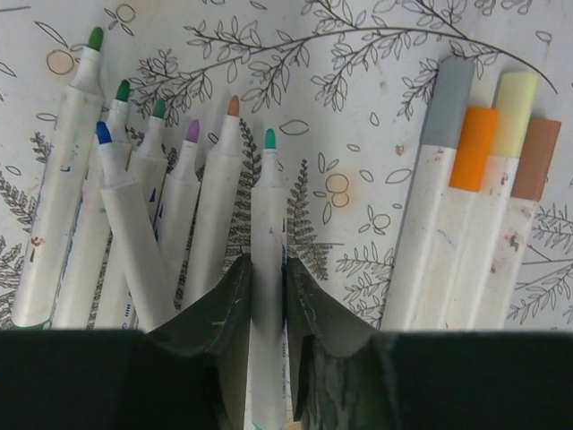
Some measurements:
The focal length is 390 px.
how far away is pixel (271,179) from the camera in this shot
About 137 millimetres.
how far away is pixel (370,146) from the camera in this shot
About 149 millimetres.
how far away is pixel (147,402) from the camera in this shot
About 43 millimetres.
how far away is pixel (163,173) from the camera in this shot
About 135 millimetres.
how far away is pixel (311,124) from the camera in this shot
About 144 millimetres.
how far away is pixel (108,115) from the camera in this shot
About 130 millimetres.
